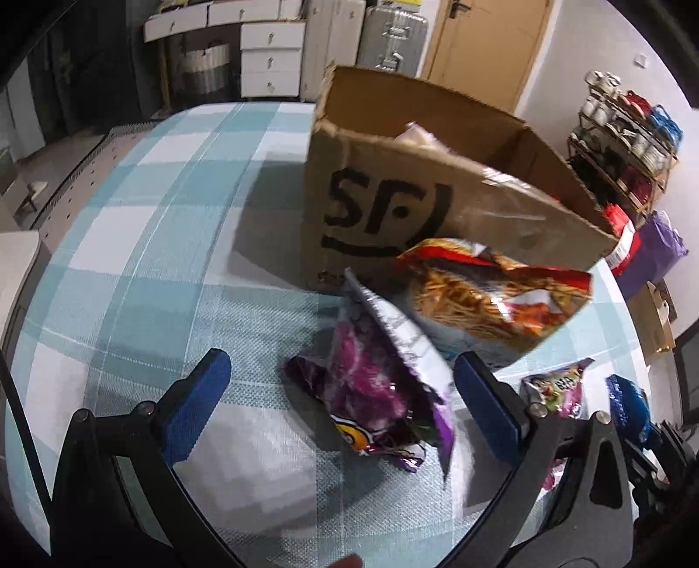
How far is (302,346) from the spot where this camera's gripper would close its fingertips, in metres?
0.046

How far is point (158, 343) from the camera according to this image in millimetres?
150

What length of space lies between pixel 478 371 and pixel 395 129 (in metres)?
0.240

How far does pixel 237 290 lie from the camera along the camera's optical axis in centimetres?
18.4

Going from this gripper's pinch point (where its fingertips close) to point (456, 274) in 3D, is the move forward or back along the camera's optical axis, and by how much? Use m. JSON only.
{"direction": "back", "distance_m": 0.028}

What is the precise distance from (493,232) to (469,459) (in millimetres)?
145

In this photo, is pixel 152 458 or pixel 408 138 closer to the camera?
pixel 152 458

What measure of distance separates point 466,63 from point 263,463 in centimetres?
316.7

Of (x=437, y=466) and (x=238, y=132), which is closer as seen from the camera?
(x=437, y=466)

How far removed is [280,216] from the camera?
23.3 centimetres

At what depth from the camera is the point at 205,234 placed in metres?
0.210

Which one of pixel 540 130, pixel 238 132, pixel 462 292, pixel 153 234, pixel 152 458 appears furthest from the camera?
pixel 540 130

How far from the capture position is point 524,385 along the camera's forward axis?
11.7 centimetres

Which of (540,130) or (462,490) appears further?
(540,130)

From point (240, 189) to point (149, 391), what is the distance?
7.96 inches

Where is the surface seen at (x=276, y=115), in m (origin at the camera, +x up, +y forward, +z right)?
(0.262, 0.369, -0.104)

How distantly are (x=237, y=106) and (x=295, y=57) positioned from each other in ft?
4.448

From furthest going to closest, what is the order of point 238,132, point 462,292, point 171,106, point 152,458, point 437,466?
point 171,106 > point 238,132 > point 437,466 > point 462,292 > point 152,458

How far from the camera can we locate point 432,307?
109 millimetres

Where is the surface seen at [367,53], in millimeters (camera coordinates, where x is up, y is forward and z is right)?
(1365, 1216, 161)

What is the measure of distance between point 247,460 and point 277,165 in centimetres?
28.2

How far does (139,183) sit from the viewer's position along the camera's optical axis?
240mm

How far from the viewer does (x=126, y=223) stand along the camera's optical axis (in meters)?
0.204

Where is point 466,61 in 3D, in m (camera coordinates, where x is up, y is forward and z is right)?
(2.200, 1.851, 1.270)

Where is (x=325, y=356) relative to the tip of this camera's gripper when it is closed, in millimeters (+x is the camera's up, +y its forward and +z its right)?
(-15, 36, -10)

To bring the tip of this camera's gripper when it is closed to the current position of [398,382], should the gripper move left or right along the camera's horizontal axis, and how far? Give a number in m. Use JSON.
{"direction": "right", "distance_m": 0.023}

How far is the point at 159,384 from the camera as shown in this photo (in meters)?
0.134
